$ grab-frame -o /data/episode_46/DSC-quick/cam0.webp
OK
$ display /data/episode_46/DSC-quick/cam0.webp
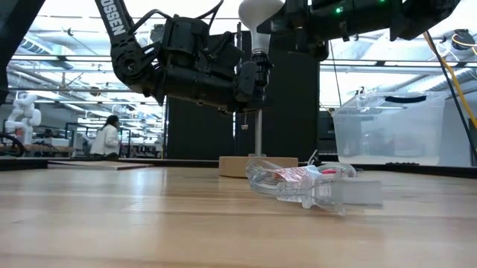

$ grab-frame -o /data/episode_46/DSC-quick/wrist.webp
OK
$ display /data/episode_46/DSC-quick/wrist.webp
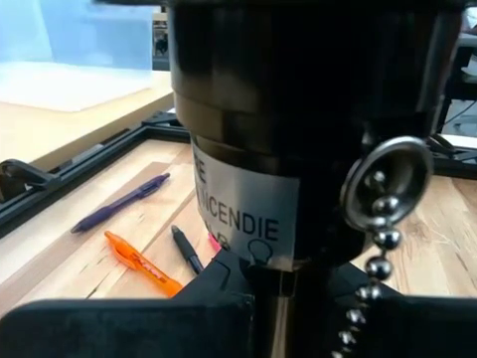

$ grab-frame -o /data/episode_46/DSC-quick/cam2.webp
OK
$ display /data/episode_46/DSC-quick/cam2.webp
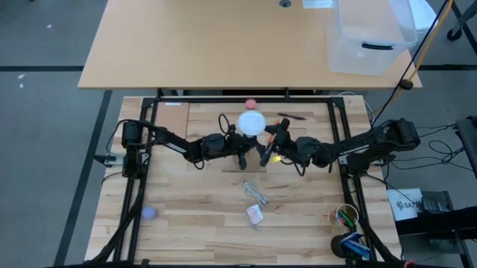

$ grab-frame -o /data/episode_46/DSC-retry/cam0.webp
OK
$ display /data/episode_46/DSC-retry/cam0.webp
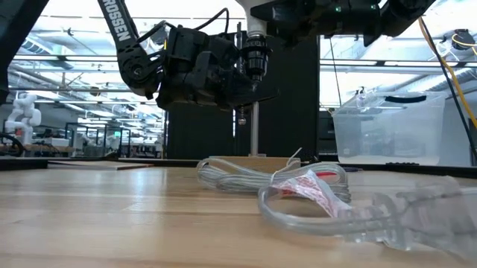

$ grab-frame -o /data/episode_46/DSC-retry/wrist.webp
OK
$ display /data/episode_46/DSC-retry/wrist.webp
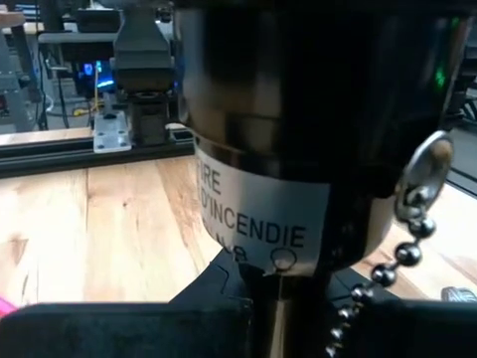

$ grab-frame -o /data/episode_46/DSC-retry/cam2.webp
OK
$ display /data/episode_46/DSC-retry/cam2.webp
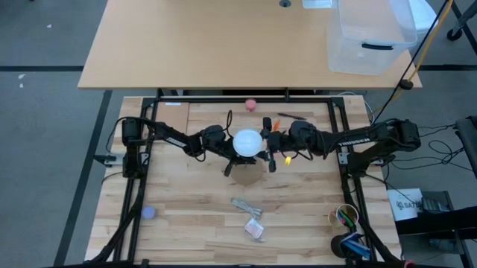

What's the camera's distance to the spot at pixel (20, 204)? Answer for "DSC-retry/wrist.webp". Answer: approx. 31.7 centimetres
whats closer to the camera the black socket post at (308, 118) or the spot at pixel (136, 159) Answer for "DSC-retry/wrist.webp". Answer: the black socket post at (308, 118)
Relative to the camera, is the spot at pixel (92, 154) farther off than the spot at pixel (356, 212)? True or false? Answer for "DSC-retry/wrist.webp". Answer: true
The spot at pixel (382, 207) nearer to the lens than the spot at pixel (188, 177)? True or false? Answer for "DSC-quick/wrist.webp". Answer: true
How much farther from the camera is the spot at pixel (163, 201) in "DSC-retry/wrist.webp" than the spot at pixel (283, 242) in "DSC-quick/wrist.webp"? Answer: 27.2 centimetres
